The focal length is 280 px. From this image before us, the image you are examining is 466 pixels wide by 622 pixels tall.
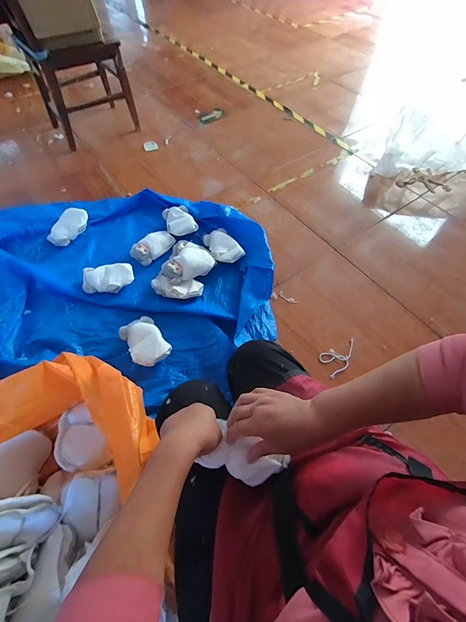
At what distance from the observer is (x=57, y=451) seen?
0.670 m

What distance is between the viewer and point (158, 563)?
0.857ft

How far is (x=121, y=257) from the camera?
114.3 cm

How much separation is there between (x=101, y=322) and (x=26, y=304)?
11.51 inches

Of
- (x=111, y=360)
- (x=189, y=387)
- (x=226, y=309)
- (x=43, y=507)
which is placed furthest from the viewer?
(x=226, y=309)

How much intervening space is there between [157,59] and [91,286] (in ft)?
6.292

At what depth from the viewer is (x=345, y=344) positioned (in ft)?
3.165

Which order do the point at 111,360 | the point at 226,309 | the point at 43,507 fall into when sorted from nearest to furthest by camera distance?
the point at 43,507 → the point at 111,360 → the point at 226,309

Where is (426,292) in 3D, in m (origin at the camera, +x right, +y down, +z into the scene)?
(0.765, -0.073, 1.098)

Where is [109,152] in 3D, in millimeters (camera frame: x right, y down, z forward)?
(-687, -883, 1548)

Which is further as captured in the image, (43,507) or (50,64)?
(50,64)

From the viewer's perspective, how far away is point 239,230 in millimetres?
1166

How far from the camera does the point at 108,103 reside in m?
1.668

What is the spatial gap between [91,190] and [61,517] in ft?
4.324

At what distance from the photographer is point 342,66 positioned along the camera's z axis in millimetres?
2076

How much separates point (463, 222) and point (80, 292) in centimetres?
170.4

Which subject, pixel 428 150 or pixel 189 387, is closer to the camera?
pixel 189 387

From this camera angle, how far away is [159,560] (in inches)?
10.40

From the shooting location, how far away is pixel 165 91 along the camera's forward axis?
1734 millimetres

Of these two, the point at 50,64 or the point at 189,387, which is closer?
the point at 189,387

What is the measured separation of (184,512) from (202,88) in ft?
7.405

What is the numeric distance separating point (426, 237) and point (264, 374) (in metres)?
1.163

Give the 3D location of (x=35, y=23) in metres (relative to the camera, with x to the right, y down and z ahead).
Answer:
(-0.780, -1.138, 1.098)
